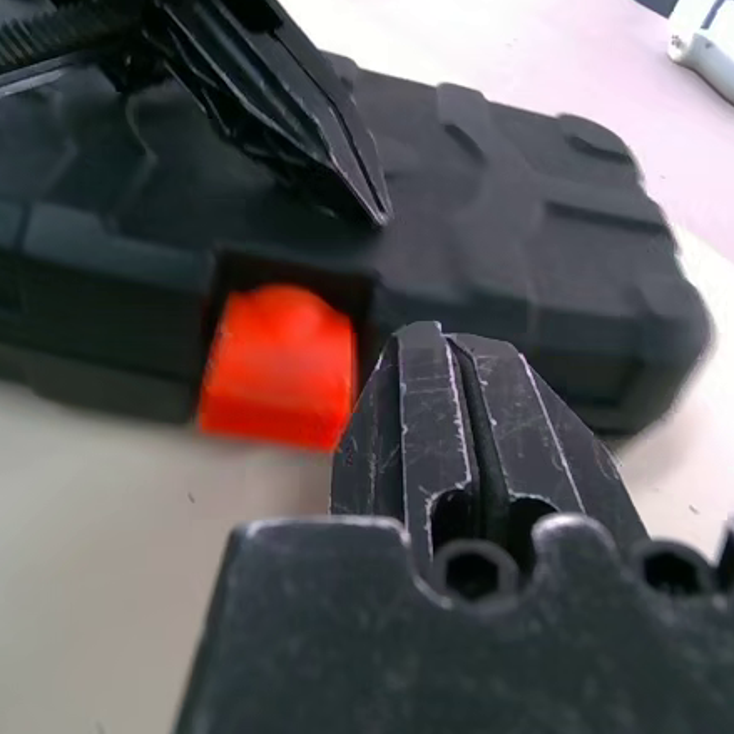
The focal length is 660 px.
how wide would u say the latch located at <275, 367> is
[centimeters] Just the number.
3
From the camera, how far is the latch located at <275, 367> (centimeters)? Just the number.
14
